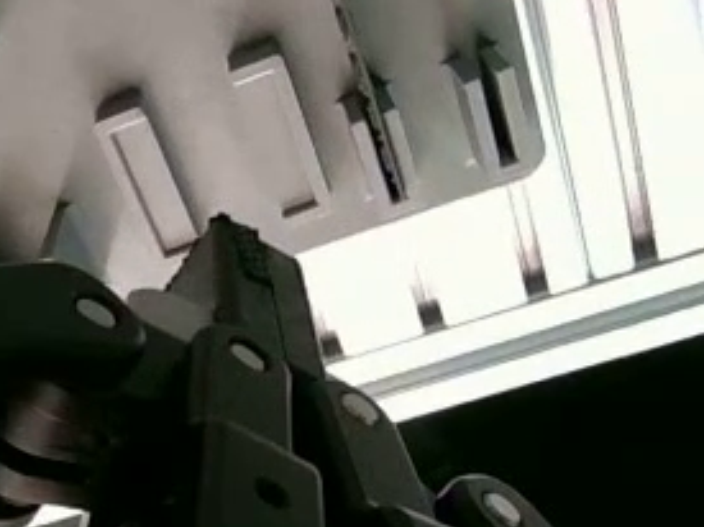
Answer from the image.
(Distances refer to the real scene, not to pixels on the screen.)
Question: Tell me the distance between the spot at pixel (x=482, y=118) and the spot at pixel (x=70, y=159). Reply in plain English.
Answer: My estimate is 13.6 cm.

Question: Now find how far the spot at pixel (x=277, y=305) is from the spot at pixel (x=546, y=236). Reply in plain English.
Answer: The distance is about 25.1 cm.

Question: From the camera's viewpoint, is the spot at pixel (x=277, y=305) closer in than the spot at pixel (x=129, y=49)? Write 1 for yes and 0 for no.
Answer: 1

